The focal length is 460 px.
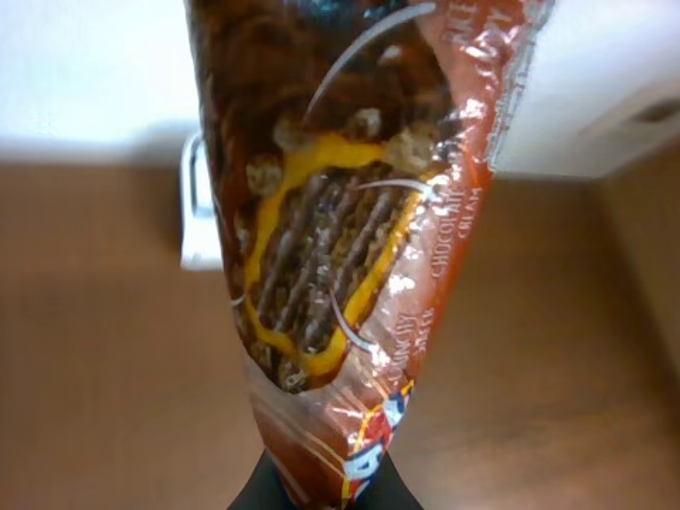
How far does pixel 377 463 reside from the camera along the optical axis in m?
0.069

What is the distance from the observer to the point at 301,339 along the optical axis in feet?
0.211

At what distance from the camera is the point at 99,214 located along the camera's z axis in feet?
1.673

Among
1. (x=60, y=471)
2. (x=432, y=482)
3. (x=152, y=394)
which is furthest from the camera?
(x=432, y=482)

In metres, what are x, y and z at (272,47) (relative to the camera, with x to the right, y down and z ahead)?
(-0.009, -0.028, 0.061)

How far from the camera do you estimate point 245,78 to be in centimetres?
6.3

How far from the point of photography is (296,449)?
0.219 feet

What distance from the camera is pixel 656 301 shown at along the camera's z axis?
0.841 meters

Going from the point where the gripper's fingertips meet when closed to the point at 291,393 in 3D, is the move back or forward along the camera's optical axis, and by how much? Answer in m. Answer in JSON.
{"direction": "back", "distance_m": 0.029}

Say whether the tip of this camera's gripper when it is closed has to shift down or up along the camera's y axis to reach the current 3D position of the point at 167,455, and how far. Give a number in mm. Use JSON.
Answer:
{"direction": "down", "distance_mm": 166}

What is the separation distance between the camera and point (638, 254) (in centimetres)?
86.8

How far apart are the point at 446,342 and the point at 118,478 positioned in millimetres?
429

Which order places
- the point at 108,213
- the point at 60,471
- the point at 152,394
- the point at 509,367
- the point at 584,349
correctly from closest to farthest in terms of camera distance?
the point at 60,471, the point at 152,394, the point at 108,213, the point at 509,367, the point at 584,349

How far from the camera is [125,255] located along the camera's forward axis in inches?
19.92

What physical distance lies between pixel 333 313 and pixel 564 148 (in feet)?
2.700

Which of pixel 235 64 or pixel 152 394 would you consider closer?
pixel 235 64

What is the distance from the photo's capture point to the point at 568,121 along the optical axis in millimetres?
693

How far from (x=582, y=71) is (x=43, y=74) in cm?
60.6

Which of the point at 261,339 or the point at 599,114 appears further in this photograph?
the point at 599,114

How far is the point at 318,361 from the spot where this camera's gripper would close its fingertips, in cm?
3.6

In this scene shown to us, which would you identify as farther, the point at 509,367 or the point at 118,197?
the point at 509,367

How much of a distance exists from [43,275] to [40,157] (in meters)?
0.140

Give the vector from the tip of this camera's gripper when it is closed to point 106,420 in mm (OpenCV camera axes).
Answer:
(-225, 128, 347)

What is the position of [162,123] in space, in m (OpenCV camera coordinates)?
(-0.204, -0.151, 0.522)

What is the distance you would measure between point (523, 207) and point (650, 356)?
348 mm

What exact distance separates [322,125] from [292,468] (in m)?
0.047

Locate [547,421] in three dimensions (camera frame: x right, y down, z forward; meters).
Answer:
(0.300, 0.241, 0.668)
